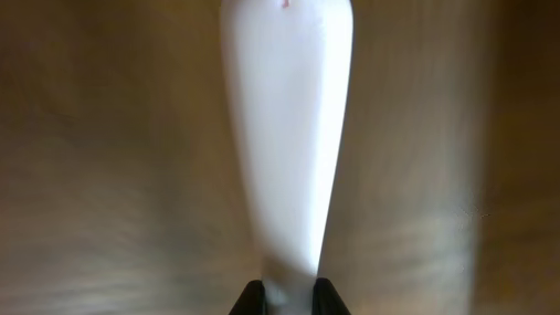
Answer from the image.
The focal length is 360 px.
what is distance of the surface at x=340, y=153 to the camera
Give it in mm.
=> 133 mm
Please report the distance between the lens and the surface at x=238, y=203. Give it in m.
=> 0.136 m
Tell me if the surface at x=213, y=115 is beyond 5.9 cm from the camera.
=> yes
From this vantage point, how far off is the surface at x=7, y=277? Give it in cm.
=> 13.9 cm
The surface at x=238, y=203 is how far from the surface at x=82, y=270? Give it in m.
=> 0.067 m
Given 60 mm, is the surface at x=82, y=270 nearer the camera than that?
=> no
